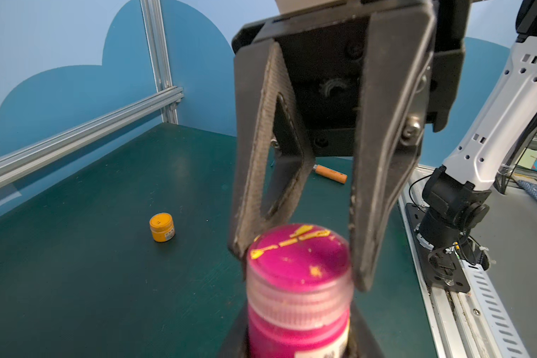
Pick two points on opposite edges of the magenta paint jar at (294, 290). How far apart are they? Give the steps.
Real span ≈ 3.0 cm
Edges: (246, 290), (353, 290)
Apparent span = 353 − 246 = 107 px
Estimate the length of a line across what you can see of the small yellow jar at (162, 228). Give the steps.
Real span ≈ 4.2 cm
Edges: (159, 214), (165, 241)
Apparent span = √((165 − 159)² + (241 − 214)²) = 28 px
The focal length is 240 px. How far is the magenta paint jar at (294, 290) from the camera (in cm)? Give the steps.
Depth = focal length × real span / apparent span = 240 × 3.0 / 107 = 6.7 cm
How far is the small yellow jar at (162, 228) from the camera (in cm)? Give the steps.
Depth = focal length × real span / apparent span = 240 × 4.2 / 28 = 36.0 cm
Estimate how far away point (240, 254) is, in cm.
8.0
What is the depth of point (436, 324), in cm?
35.0
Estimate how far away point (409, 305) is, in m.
0.36
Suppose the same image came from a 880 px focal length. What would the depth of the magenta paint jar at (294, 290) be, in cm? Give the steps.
Depth = focal length × real span / apparent span = 880 × 3.0 / 107 = 24.7 cm
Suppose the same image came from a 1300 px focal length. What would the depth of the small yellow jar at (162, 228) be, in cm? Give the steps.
Depth = focal length × real span / apparent span = 1300 × 4.2 / 28 = 195.0 cm
